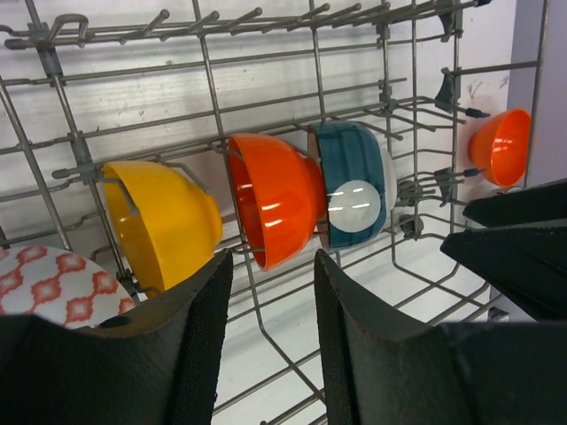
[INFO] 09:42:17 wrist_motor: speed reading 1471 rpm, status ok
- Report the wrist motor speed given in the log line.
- 1471 rpm
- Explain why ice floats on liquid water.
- Ice floats because it is less dense than liquid water.
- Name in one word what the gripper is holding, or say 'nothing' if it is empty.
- Nothing
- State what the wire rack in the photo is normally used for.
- It is normally used to hold dishes while they drain and dry.
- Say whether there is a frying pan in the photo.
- No, there isn't.
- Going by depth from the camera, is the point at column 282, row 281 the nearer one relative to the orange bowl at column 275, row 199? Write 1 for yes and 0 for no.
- 0
